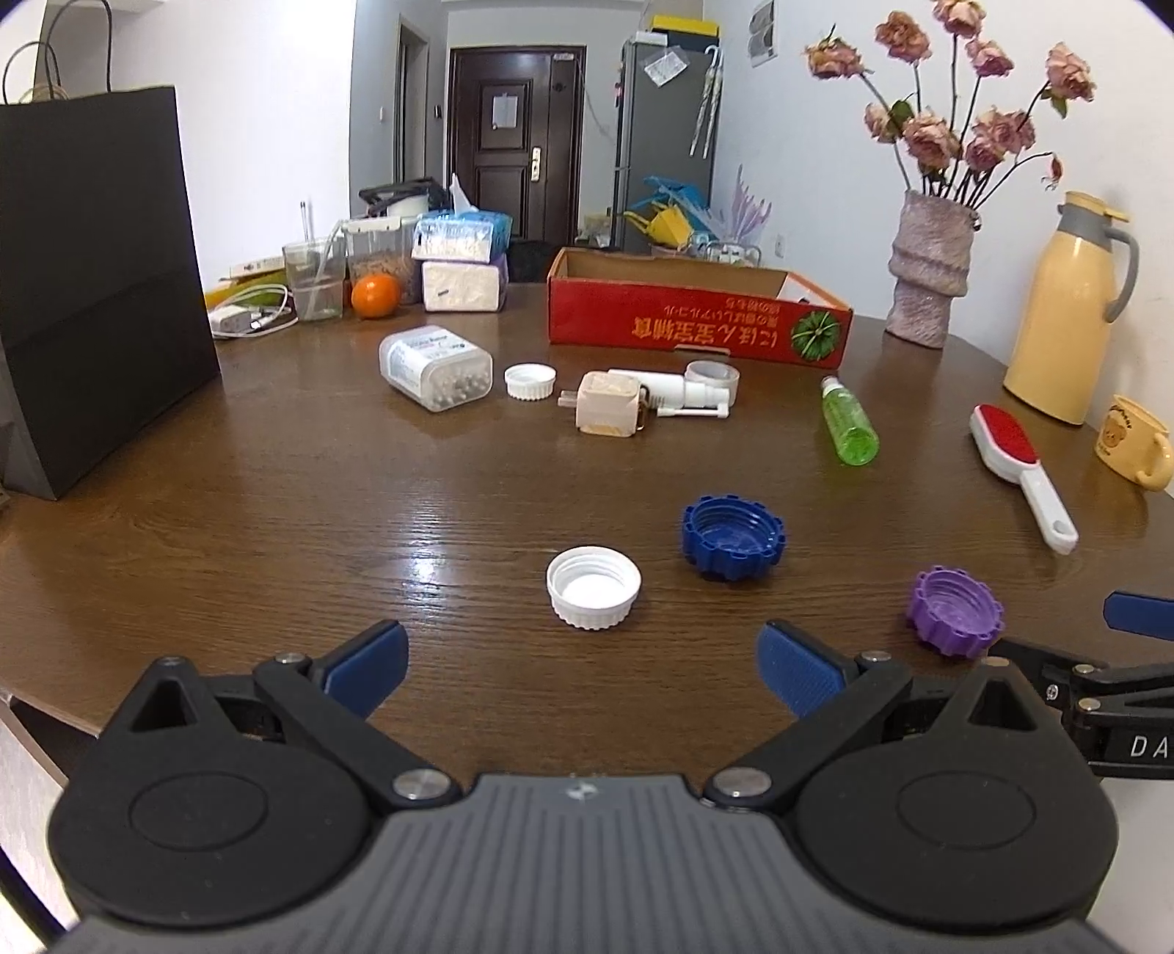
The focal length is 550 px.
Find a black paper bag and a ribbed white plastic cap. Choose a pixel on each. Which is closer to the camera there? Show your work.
Black paper bag: at (136, 282), depth ≈ 33.9 cm
Ribbed white plastic cap: at (593, 584), depth ≈ 24.2 cm
Compare the depths: 24.2 < 33.9
Answer: ribbed white plastic cap
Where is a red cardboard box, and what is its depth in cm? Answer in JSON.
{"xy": [605, 299], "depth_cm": 52.4}
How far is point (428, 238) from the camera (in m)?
0.607
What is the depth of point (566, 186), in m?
4.256
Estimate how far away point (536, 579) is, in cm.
26.1
